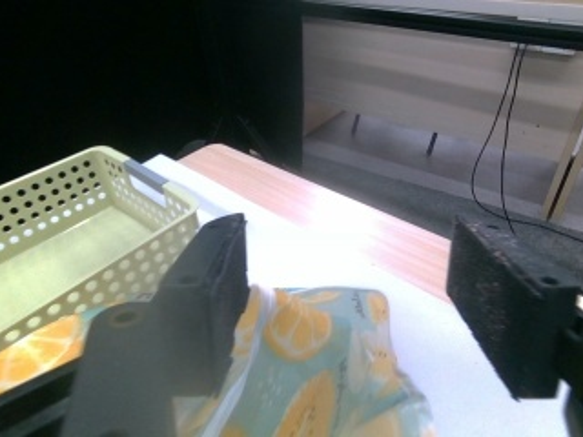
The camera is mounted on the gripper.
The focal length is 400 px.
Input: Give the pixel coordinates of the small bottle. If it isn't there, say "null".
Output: null
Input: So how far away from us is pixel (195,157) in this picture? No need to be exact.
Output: 65 cm.
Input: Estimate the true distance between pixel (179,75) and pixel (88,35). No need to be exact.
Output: 33 cm.
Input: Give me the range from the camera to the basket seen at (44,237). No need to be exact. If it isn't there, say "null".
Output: 49 cm.
